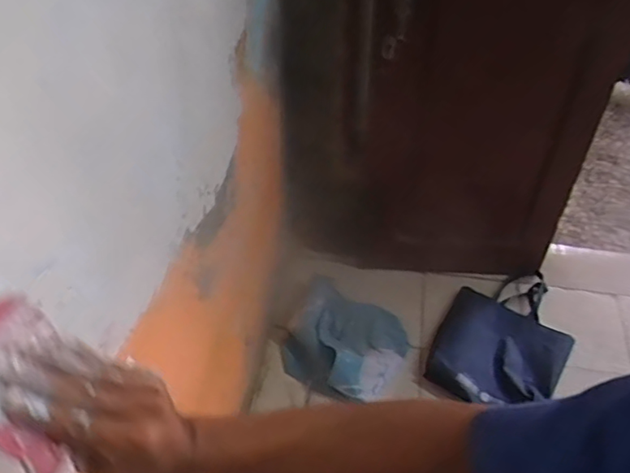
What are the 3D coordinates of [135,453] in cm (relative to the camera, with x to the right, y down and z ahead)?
(-11.8, 14.3, 38.3)

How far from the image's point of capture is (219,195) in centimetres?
105.1

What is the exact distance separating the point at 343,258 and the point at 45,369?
5.292ft

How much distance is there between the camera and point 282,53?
4.668 ft

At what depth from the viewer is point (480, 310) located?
6.001 feet

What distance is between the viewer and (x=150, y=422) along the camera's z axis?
38.4 cm

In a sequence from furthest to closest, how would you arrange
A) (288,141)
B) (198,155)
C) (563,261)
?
(563,261)
(288,141)
(198,155)

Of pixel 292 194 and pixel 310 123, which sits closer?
pixel 310 123

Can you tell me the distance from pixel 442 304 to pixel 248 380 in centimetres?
66.6

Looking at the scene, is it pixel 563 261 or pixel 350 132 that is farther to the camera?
pixel 563 261

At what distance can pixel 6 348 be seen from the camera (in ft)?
1.253

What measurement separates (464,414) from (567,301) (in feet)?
5.191

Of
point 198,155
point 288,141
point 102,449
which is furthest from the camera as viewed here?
point 288,141

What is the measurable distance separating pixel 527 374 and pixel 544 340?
0.523 ft

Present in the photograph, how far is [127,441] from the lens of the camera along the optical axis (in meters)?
0.375

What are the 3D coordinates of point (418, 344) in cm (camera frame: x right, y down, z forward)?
(30.6, 31.8, 171.6)

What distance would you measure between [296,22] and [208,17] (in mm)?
494

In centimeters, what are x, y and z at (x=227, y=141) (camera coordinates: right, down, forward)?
(-16.0, -17.5, 106.5)

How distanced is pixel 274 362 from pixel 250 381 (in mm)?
147

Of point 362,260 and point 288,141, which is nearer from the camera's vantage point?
point 288,141

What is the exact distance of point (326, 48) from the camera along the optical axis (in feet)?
4.679

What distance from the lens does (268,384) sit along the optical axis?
63.45 inches

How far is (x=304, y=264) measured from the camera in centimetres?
185.0
